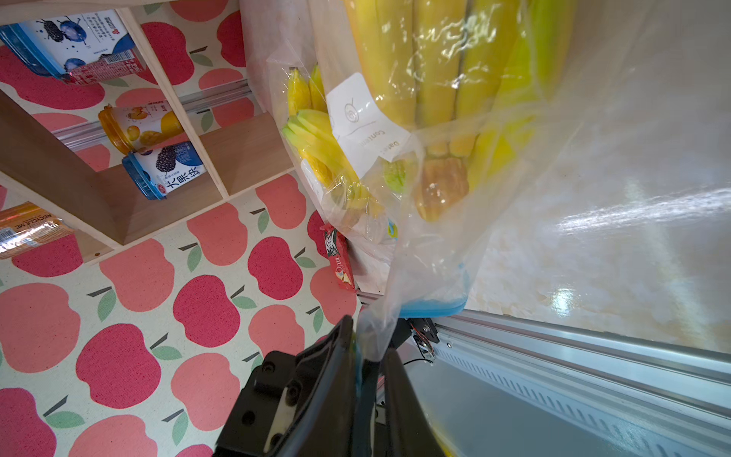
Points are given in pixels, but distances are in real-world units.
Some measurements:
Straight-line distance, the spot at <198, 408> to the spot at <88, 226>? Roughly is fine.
50 cm

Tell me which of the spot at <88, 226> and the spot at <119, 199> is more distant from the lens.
the spot at <119, 199>

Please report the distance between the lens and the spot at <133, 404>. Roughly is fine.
62 cm

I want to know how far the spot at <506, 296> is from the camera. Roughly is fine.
30 cm

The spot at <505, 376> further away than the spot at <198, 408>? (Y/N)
N

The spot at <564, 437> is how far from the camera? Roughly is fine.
33 cm

